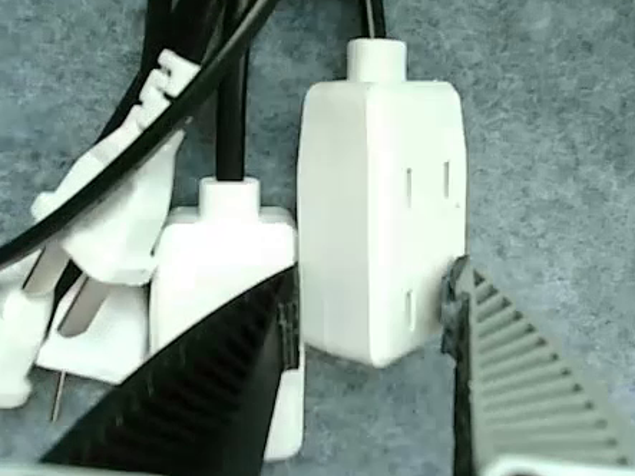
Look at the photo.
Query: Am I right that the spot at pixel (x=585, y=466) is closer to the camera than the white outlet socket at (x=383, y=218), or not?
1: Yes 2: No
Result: 1
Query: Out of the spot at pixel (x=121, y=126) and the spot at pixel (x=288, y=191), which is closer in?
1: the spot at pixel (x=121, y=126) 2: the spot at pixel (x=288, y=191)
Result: 1
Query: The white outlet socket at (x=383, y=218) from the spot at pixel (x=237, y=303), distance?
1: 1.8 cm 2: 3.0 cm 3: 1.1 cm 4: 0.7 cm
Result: 2
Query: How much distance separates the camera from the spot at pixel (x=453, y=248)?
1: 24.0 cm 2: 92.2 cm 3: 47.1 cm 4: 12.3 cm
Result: 4
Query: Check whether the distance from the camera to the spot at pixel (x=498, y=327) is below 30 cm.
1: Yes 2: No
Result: 1
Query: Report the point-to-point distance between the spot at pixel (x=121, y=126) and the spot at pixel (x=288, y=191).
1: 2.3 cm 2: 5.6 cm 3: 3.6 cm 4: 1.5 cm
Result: 3
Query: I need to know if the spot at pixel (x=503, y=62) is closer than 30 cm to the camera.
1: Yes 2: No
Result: 1
